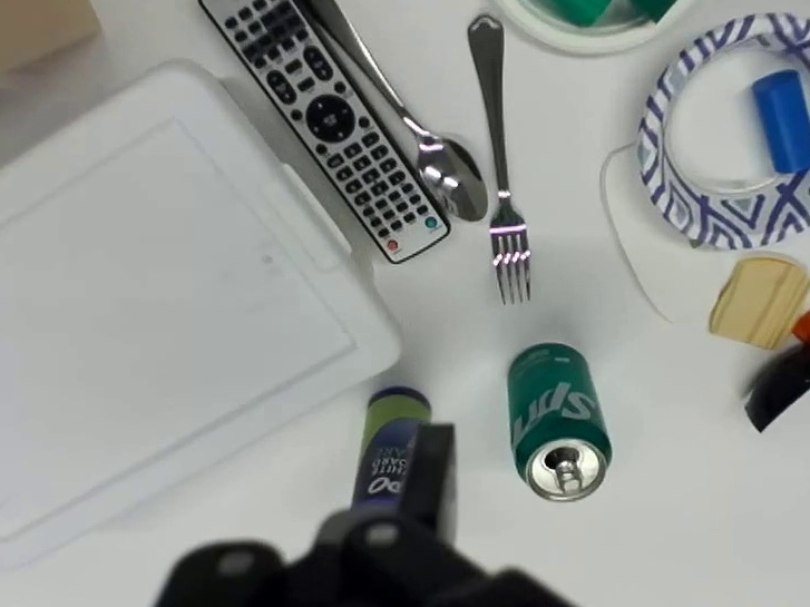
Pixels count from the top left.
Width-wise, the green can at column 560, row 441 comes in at 63 mm.
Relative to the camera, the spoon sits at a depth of 531 mm.
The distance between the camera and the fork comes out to 501 mm.
